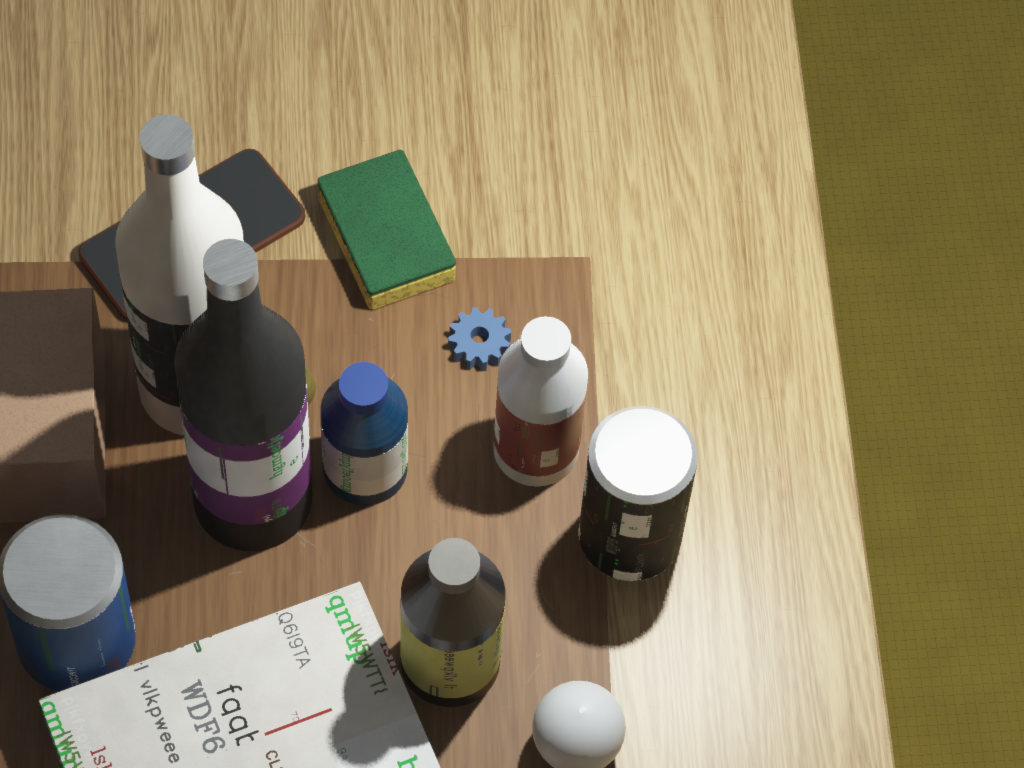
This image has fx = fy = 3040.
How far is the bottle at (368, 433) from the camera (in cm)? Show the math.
True span ≈ 5.3 cm
Opposite edges: (321, 433), (407, 433)
Apparent span = 407 − 321 = 86 px
Depth = focal length × true span / apparent span = 3040 × 5.3 / 86 = 187.3 cm
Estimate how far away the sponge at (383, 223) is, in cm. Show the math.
True span ≈ 9.9 cm
Opposite edges: (357, 164), (416, 293)
Apparent span = √((416 − 357)² + (293 − 164)²) = 142 px
Depth = focal length × true span / apparent span = 3040 × 9.9 / 142 = 211.9 cm
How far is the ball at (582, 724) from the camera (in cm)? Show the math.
True span ≈ 5.5 cm
Opposite edges: (533, 724), (625, 724)
Apparent span = 625 − 533 = 92 px
Depth = focal length × true span / apparent span = 3040 × 5.5 / 92 = 181.7 cm
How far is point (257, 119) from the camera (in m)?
2.08
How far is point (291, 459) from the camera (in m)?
1.84
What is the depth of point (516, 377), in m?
1.85
